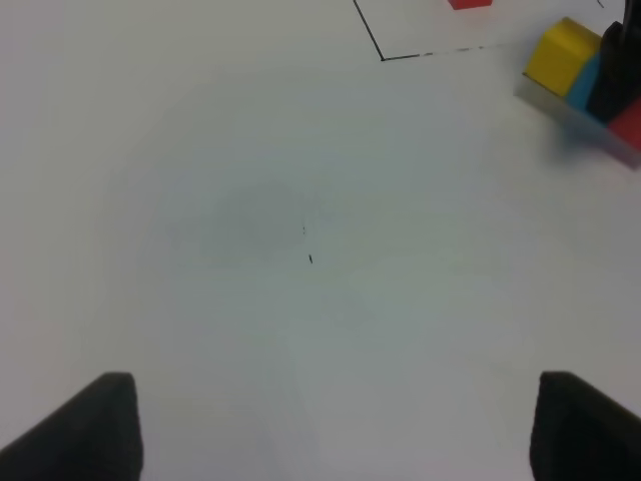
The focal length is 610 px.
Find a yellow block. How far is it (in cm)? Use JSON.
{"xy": [564, 49], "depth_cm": 44.7}
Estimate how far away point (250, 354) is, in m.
0.367
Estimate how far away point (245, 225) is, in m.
0.422
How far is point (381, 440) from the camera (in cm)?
34.2
